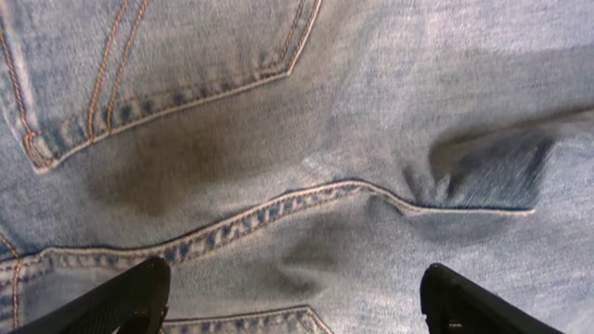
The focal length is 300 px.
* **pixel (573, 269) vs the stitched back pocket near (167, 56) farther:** pixel (573, 269)
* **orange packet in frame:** no
